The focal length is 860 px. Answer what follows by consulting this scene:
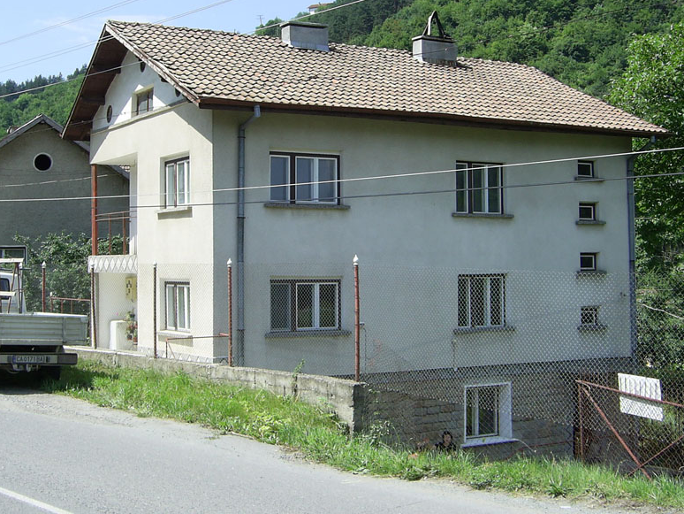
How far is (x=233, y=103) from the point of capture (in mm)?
15513

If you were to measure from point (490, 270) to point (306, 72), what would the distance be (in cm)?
583

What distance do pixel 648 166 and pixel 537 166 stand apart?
4.24 metres

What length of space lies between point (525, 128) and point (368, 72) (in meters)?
3.68

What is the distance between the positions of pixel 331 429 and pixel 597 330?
10.3 m

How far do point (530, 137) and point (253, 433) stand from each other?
37.7ft

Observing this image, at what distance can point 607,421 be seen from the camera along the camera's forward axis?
42.7ft

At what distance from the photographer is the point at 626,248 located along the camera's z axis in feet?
67.5

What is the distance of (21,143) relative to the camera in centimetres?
3044

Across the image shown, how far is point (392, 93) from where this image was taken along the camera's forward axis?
18186 millimetres

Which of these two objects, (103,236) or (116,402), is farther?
(103,236)

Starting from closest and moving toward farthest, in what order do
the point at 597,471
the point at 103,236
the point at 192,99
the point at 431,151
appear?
the point at 597,471 → the point at 192,99 → the point at 431,151 → the point at 103,236

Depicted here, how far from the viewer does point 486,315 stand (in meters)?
18.5

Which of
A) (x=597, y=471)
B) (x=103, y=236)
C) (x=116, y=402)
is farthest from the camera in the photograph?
(x=103, y=236)

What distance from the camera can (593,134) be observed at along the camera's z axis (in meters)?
20.1

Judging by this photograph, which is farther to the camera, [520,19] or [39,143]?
[520,19]

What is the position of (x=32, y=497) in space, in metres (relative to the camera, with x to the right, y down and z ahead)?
(-2.60, 2.02, 7.20)

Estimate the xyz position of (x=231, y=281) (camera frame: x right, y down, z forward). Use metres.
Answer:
(-1.91, 0.43, 14.92)

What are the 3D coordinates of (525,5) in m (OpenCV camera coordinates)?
(11.27, -15.43, 53.10)

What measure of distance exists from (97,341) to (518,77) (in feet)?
40.8

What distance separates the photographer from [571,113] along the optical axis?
1982cm

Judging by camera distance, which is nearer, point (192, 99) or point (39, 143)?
point (192, 99)

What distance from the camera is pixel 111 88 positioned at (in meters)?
21.0
